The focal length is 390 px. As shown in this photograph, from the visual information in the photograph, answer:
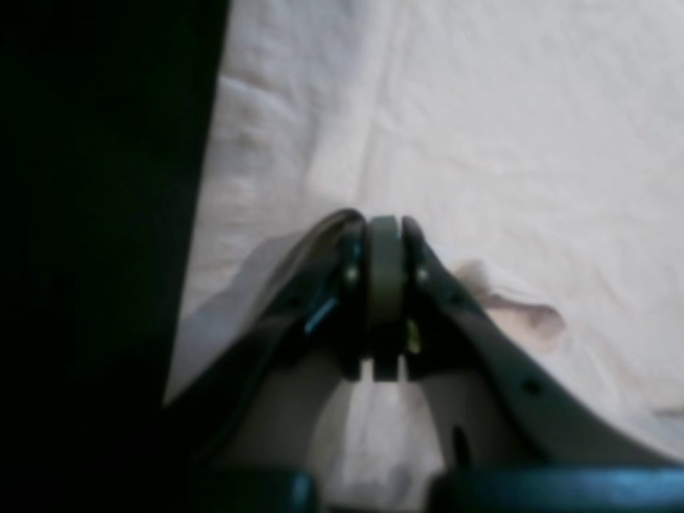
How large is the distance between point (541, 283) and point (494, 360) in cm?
12.0

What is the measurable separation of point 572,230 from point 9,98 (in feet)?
0.703

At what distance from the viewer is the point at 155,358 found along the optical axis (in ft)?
0.412

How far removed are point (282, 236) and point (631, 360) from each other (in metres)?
0.181

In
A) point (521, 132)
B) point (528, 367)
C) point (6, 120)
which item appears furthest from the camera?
point (521, 132)

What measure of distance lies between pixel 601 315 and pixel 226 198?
0.176 meters

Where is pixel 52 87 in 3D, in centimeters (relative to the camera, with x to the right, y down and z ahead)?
(-8.6, -5.1, 12.4)

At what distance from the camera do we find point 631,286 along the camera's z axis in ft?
0.597

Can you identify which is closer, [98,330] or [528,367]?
[528,367]

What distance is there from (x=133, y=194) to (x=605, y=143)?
0.207 metres

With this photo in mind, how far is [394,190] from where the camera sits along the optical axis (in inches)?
5.95

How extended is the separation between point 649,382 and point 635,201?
9.4cm

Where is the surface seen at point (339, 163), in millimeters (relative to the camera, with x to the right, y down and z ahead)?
(-1, -35, 146)

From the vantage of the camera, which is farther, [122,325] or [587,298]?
[587,298]

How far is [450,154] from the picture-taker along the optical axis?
0.159m

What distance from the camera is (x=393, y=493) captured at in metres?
0.142

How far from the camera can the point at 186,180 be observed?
0.430ft

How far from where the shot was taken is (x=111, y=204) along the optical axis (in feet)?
0.414

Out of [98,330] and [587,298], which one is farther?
[587,298]

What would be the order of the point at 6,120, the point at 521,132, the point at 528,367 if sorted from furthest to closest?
the point at 521,132
the point at 6,120
the point at 528,367

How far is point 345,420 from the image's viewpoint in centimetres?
13.9

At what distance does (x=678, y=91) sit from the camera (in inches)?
7.85

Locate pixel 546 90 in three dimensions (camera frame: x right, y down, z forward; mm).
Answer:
(96, -78, 174)
